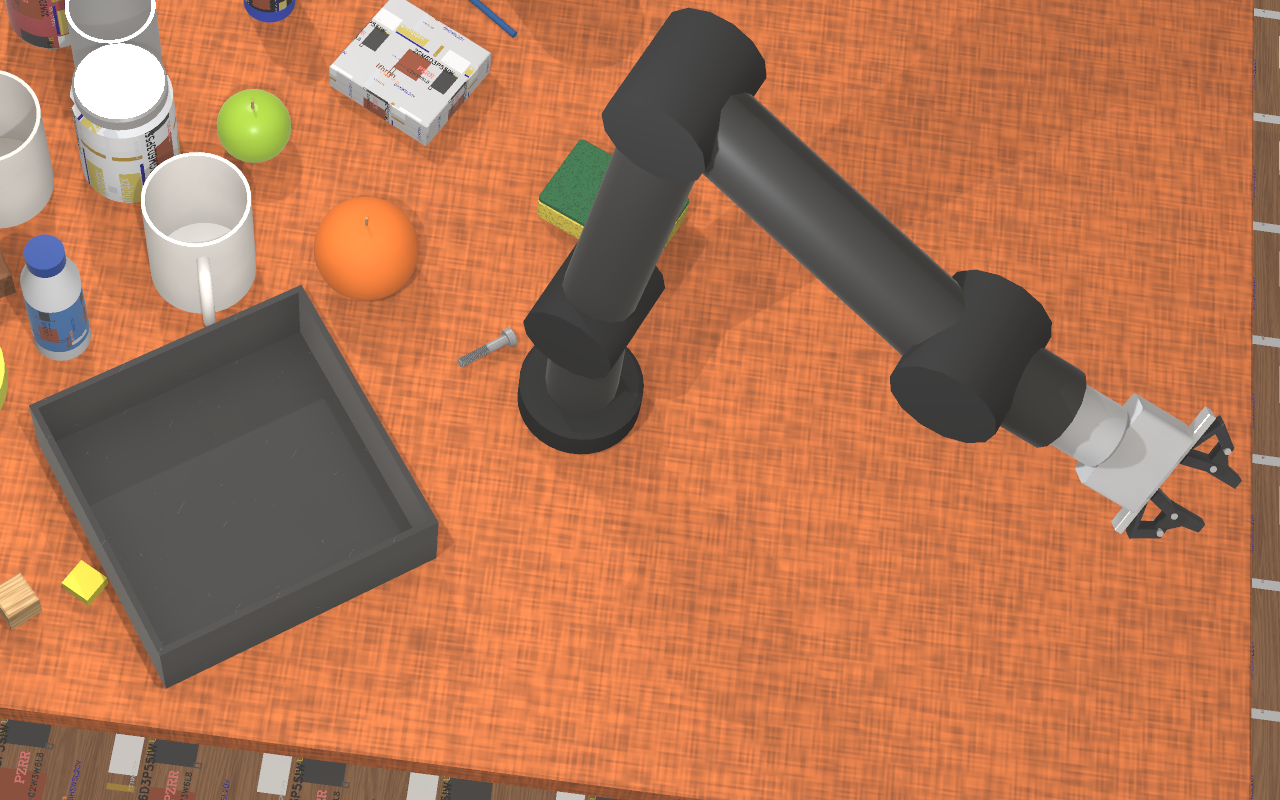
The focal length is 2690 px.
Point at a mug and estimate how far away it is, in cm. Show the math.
Pixel: (199, 214)
Edges: (190, 152), (209, 324)
Span in the image = sqrt((209 - 190)^2 + (324 - 152)^2) = 173 px
Real span ≈ 13.6 cm
Depth = focal length * real span / span in the image = 2690 * 13.6 / 173 = 211.5 cm
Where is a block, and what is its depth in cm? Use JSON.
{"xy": [18, 601], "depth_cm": 199.8}
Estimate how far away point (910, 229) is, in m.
2.242
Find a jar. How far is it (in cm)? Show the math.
Pixel: (122, 118)
Edges: (76, 131), (175, 114)
Span in the image = sqrt((175 - 76)^2 + (131 - 114)^2) = 100 px
Real span ≈ 7.8 cm
Depth = focal length * real span / span in the image = 2690 * 7.8 / 100 = 209.8 cm
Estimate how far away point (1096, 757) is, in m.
2.052
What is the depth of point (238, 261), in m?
2.101
